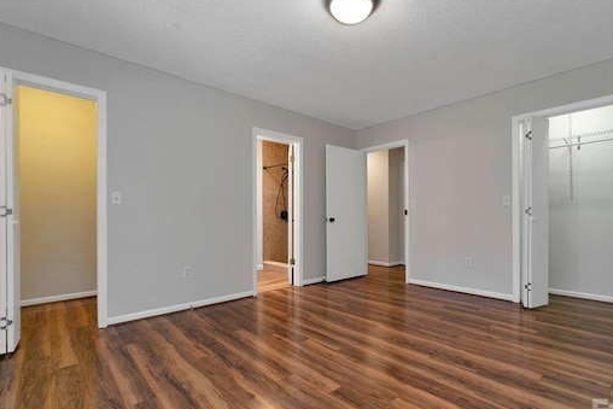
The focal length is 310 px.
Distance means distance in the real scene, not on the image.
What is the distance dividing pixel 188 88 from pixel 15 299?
2.37 m

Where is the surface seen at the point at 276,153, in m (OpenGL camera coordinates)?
(-0.53, 0.96, -5.98)

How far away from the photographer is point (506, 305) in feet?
10.4

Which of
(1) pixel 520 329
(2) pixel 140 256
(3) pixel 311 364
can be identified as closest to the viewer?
(3) pixel 311 364

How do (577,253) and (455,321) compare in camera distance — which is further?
(577,253)

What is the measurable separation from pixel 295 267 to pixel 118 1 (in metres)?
3.34

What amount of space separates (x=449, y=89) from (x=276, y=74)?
2.00 m

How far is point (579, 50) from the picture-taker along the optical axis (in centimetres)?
257

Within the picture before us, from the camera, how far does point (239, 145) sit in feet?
12.5

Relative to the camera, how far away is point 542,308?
3.05 metres

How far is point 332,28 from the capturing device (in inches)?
94.6

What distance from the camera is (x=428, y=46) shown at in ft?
8.53

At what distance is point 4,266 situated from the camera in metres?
2.39

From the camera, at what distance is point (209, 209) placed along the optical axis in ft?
11.7

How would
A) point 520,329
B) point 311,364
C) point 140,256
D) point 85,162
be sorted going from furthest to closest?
point 85,162, point 140,256, point 520,329, point 311,364

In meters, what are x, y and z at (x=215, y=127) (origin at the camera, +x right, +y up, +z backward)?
(-1.02, 0.88, -3.63)

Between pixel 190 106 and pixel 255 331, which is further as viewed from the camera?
pixel 190 106

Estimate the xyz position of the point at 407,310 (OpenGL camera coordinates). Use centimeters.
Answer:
(107, -112, -312)

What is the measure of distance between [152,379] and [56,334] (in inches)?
55.6

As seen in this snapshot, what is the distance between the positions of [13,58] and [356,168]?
393 centimetres

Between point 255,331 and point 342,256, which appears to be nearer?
point 255,331

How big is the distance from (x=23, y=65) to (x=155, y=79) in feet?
3.11

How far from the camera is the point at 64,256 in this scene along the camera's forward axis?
3.93m
